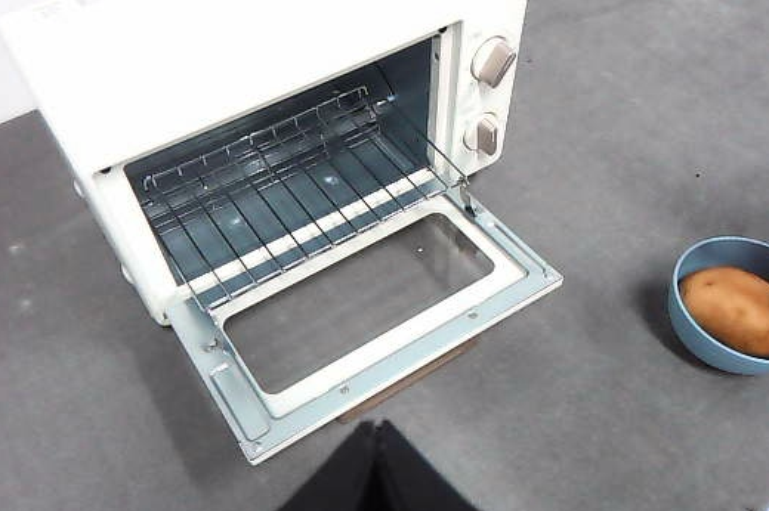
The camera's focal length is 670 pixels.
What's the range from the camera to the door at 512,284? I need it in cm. 55.5
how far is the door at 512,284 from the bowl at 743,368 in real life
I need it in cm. 18.5
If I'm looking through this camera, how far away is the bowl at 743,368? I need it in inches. 20.4
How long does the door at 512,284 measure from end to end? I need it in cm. 28.7
